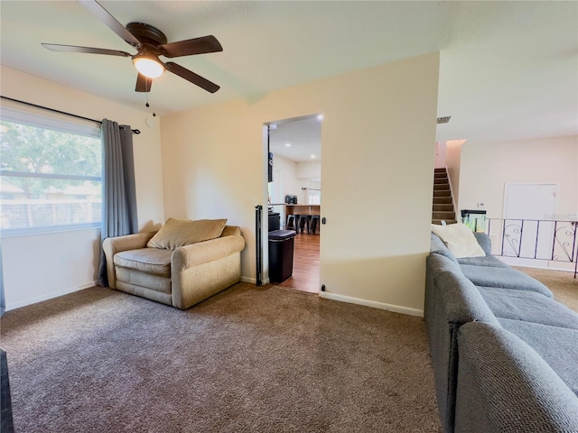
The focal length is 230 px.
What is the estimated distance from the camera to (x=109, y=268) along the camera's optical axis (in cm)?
298

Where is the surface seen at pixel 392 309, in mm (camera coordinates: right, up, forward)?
(1095, -989, 2439)

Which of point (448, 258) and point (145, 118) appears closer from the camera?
point (448, 258)

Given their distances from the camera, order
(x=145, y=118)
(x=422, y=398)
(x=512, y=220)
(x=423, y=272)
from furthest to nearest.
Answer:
1. (x=512, y=220)
2. (x=145, y=118)
3. (x=423, y=272)
4. (x=422, y=398)

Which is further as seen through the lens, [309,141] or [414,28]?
[309,141]

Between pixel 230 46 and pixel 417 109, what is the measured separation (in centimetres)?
184

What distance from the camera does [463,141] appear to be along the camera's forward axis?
5.31 metres

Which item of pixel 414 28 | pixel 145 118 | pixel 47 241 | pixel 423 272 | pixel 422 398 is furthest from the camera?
pixel 145 118

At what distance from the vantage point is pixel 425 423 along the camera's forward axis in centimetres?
123

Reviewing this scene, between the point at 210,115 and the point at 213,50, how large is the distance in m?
1.84

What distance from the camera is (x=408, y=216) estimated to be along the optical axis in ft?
7.63

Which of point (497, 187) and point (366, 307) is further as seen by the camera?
point (497, 187)

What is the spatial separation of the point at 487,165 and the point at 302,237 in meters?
4.77

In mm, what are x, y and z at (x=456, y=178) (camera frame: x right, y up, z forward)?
(4101, 939, 5641)

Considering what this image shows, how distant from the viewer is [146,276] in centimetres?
265

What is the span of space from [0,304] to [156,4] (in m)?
3.16

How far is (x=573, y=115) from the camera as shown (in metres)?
3.59

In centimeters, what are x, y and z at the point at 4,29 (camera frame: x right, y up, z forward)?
(-232, 153, 188)

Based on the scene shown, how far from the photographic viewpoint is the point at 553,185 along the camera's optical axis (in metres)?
4.86

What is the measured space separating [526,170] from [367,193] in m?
5.05

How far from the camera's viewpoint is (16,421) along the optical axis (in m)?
1.23

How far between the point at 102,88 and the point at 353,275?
3.84m

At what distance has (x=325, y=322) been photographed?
222 centimetres
